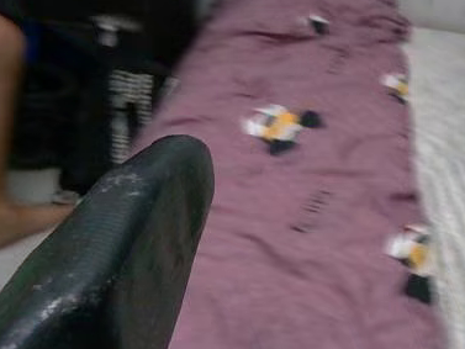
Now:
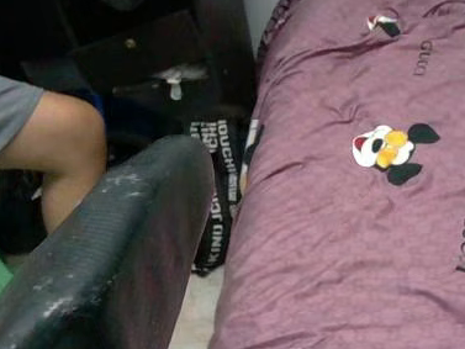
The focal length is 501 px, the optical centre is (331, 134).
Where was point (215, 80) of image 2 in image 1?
[148, 36]
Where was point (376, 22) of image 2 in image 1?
[310, 19]
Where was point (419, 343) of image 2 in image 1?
[236, 274]
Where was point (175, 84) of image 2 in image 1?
[111, 31]
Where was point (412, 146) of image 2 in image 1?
[300, 128]
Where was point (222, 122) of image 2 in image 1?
[148, 77]
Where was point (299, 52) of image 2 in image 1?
[231, 28]
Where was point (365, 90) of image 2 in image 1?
[277, 74]
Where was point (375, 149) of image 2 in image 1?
[267, 124]
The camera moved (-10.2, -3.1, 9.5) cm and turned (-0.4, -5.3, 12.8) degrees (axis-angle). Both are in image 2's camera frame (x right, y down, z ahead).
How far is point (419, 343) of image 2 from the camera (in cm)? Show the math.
Same point in image 1: (236, 274)
Lens distortion: small
With the camera's turn undone = (236, 274) rotated by (0.4, 5.3, -12.8) degrees = (315, 281)
Parallax in x = 315 - 419 = -104 px
Pixels from centre = 315 - 331 = -16 px
Depth = (focal length · move right - pixels from centre · move ahead) / parallax = (501 · (-10.2) - (-16) · 9.5) / (-104) = (-5110.2 - (-152)) / (-104) = -4958.2 / (-104) = 47.7 cm
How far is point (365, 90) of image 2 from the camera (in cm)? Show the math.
Same point in image 1: (277, 74)
Lens distortion: small
With the camera's turn undone = (277, 74) rotated by (0.4, 5.3, -12.8) degrees = (311, 79)
Parallax in x = 311 - 365 = -54 px
Pixels from centre = 311 - 331 = -20 px
Depth = (focal length · move right - pixels from centre · move ahead) / parallax = (501 · (-10.2) - (-20) · 9.5) / (-54) = (-5110.2 - (-190)) / (-54) = -4920.2 / (-54) = 91.1 cm
